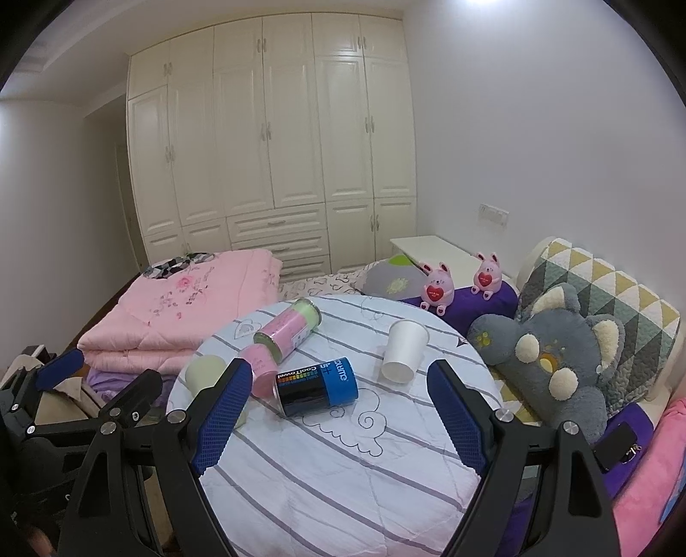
- Could you figure out which of point column 180, row 93 and the white paper cup at column 404, row 351 is farther away?
- Point column 180, row 93.
- What is the depth value of the blue-black can at column 317, row 385, in cm? Roughly is fine.
- 34 cm.
- Estimate, in the real 3D scene, the distance from the blue-black can at column 317, row 385 to point column 213, row 380. Give it in cm. Roughly is fine.
- 15 cm.
- At what distance from the camera does the round table at column 343, row 471 appear, in cm? Roughly is fine.
- 27 cm.
- Verify: point column 272, row 113 has smaller depth from the camera than the pale green cup at column 204, row 372.
- No.
- Report the depth value at point column 213, row 380. Give it in cm. Roughly is fine.
- 33 cm.
